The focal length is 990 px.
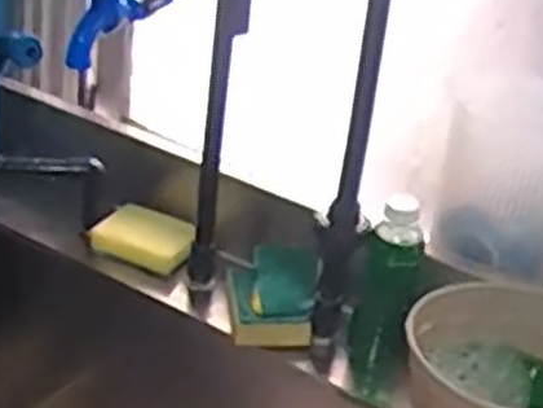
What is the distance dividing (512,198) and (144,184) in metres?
0.397

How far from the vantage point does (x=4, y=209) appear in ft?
3.475

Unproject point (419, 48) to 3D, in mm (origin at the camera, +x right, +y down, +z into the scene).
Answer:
(158, -166, 1080)

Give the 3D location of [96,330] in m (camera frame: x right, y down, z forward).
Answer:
(-0.213, 0.154, 1.198)

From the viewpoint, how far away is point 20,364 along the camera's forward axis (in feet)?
3.876

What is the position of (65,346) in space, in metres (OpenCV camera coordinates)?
(-0.252, 0.174, 1.200)

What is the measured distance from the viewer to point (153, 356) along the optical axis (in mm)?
1235

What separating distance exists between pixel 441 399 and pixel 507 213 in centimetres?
20.1

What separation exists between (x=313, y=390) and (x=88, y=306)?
30.7 centimetres

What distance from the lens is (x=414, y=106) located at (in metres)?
1.071

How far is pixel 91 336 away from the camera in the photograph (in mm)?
1202

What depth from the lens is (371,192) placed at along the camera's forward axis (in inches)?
42.91

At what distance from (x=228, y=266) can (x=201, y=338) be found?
0.238 metres

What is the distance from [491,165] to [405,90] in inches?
5.43

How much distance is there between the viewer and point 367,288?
946 millimetres

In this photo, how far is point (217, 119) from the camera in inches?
37.19

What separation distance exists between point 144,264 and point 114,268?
0.042 m

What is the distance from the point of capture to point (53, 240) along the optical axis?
1101 millimetres

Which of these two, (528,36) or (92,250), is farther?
(92,250)
